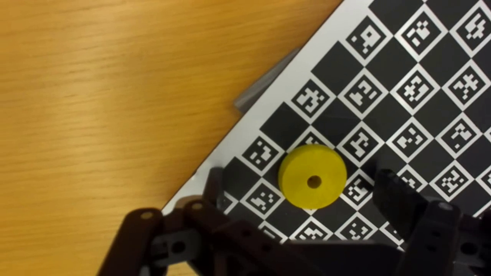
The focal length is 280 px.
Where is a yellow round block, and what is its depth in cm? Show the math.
Location: (312, 163)
Edge pixels: (281, 161), (342, 191)
Span in pixels = sqrt((342 - 281)**2 + (191 - 161)**2) = 68 px
Real span ~ 3.7 cm
Depth = focal length * real span / span in pixels = 280 * 3.7 / 68 = 15.2 cm
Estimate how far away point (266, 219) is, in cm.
16.9
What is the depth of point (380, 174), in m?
0.151
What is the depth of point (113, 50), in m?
0.162
